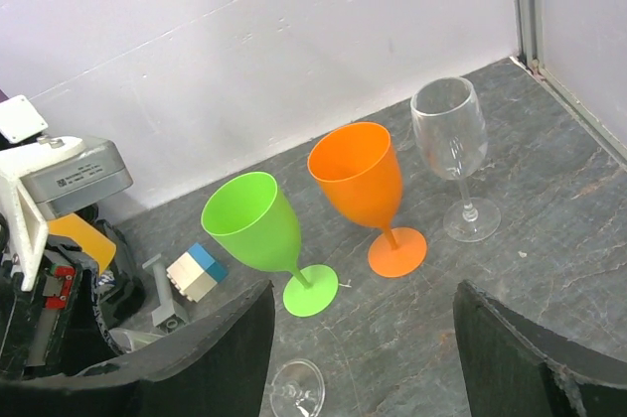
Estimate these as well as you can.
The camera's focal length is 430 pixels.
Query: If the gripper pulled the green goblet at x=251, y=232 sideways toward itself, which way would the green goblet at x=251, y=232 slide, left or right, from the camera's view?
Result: Right
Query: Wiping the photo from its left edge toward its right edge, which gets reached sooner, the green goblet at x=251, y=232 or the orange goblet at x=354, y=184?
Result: The green goblet
